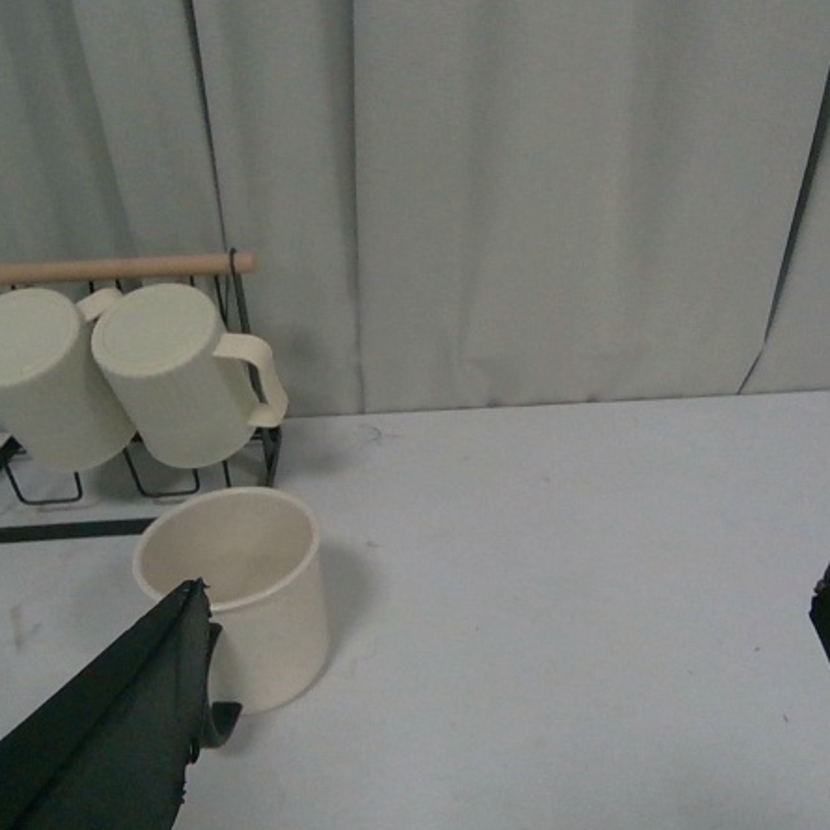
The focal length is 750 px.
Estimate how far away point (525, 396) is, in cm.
65.4
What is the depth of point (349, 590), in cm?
46.9
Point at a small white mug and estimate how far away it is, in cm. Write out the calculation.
Position in the image: (245, 539)
Opposite edges: (192, 498), (310, 681)
Size in the image = √((310 − 192)² + (681 − 498)²) = 218 px
Real size ≈ 11.9 cm
Distance from the camera = focal length × real size / size in the image = 750 × 11.9 / 218 = 40.9 cm
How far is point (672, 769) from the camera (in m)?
0.36
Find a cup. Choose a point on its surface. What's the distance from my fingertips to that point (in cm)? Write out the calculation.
Where the fingertips would meet: pixel (480, 584), depth ≈ 10.0 cm
Cup: pixel (21, 347), depth ≈ 42.3 cm
Ahead = object depth − fingertip depth = 42.3 − 10.0 = 32.3 cm
Right of the fingertips ≈ -23.8 cm
Down from the fingertips ≈ -6.2 cm
Straight-line distance = √(ahead² + right² + down²) = √(32.3² + (-23.8)² + (-6.2)²) = 40.6 cm
